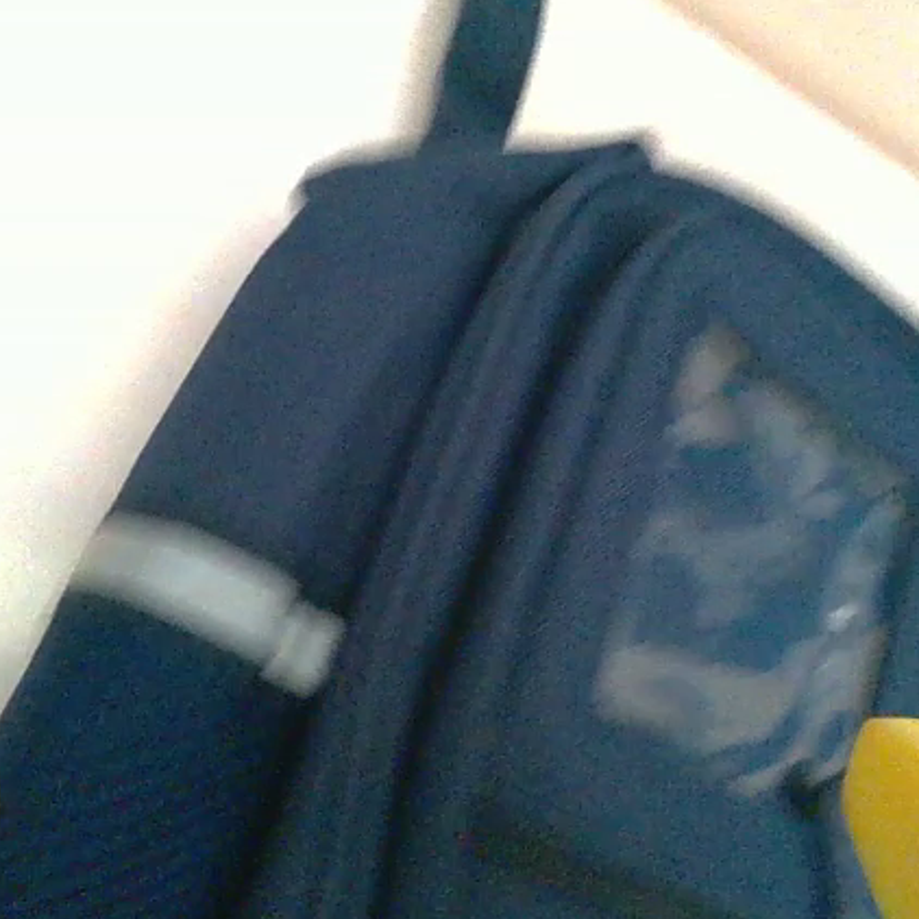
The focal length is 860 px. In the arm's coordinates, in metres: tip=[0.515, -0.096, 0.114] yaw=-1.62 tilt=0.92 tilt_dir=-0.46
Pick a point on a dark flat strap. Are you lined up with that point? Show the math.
Dark flat strap: at (493, 25)
Spot straight below the gripper: (294, 762)
Error right in the image ≈ 0.067 m
Error up in the image ≈ 0.206 m
Image right, in the arm's axes = (cos(yaw), sin(yaw)) = (cos(-1.62), sin(-1.62)) = (-0.049, -0.999)
Image up, in the arm's axes = (-sin(yaw), cos(yaw)) = (0.999, -0.049)
Move = error right × image right + error up × image up = 0.067 × (-0.049, -0.999) + 0.206 × (0.999, -0.049) = (0.203, -0.077) m
Target = tip + move = (0.515, -0.096) + (0.203, -0.077) = (0.718, -0.173) m
Length of the move = √(0.203² + (-0.077)²) = 0.217 m
Lined up (within 0.02 m)? 0.217 ≥ 0.02, so no
